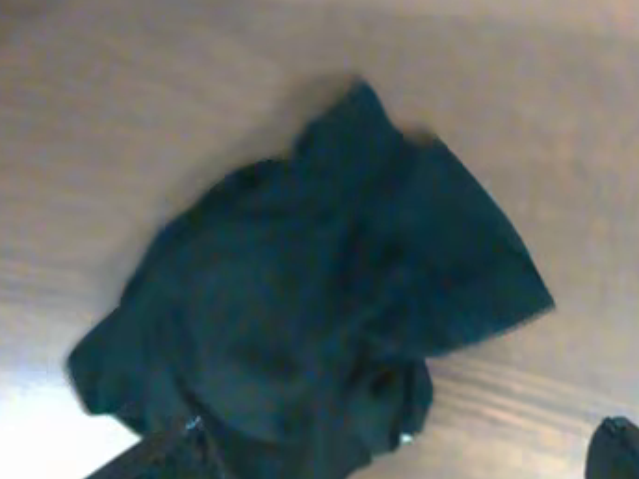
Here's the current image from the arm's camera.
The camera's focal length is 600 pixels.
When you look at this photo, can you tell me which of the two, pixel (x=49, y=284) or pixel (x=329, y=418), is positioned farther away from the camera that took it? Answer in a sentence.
I'd go with pixel (x=49, y=284).

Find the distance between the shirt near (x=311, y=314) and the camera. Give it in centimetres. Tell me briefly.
About 38.1 cm.

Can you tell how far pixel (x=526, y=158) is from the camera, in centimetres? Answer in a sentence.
It's 39.8 cm away.

